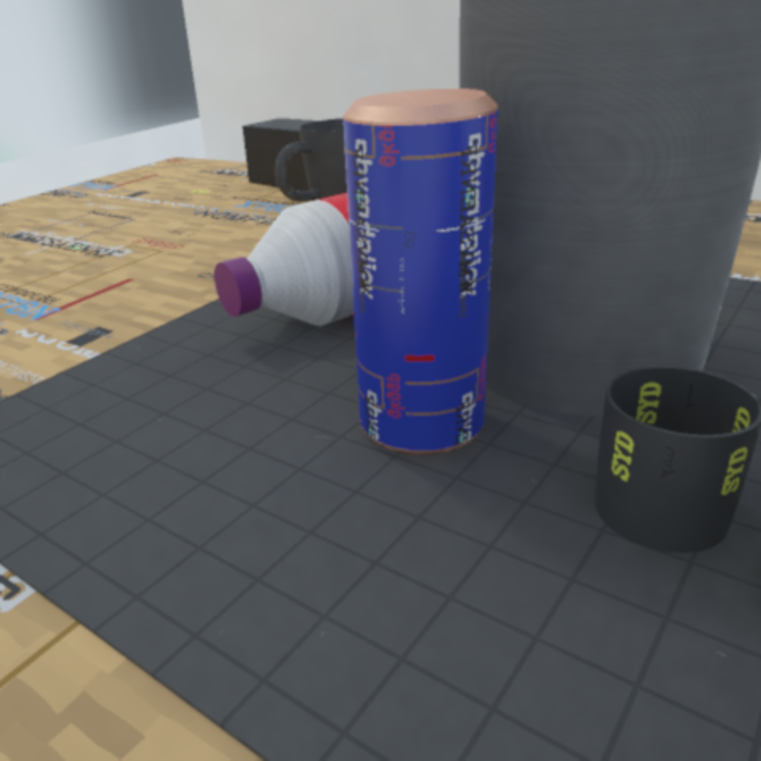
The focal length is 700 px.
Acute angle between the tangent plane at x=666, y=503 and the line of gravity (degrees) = 2°
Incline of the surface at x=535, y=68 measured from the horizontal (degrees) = 89°
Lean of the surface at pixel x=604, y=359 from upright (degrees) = 3°
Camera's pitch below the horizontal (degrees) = 28°
